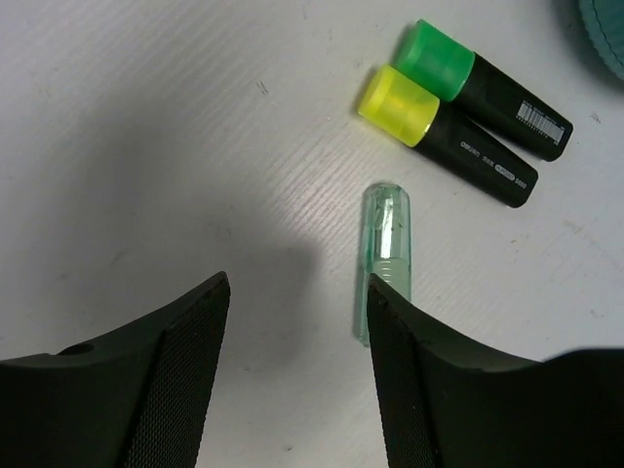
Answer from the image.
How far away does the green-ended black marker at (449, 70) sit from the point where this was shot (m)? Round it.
0.18
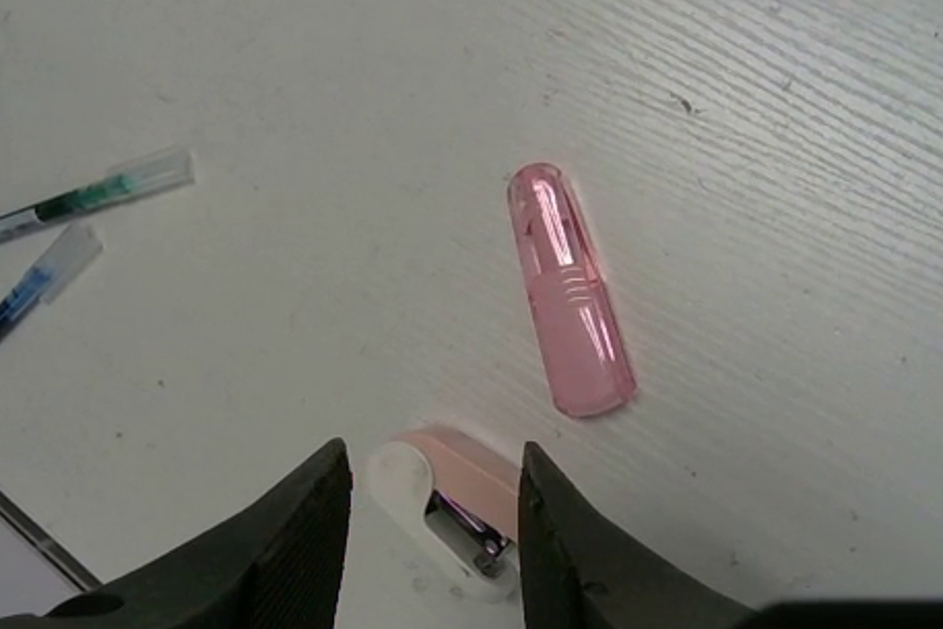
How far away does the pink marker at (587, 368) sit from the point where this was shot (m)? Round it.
0.26
